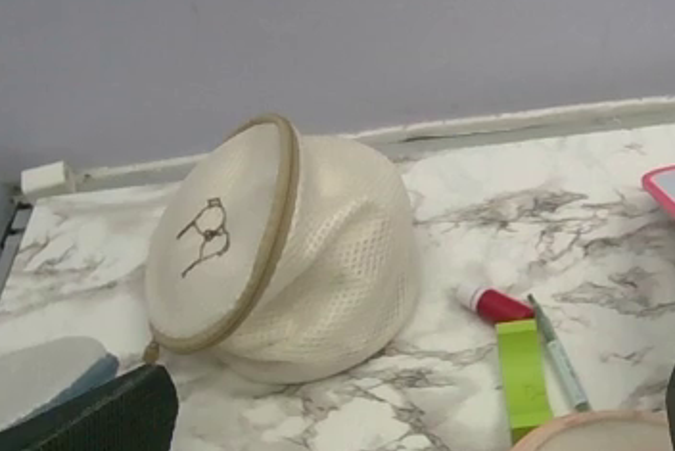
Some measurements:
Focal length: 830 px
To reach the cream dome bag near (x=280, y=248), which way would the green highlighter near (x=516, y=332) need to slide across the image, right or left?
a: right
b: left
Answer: b
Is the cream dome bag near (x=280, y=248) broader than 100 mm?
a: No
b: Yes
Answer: b
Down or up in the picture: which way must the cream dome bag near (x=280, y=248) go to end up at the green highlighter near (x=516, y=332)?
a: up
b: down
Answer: b
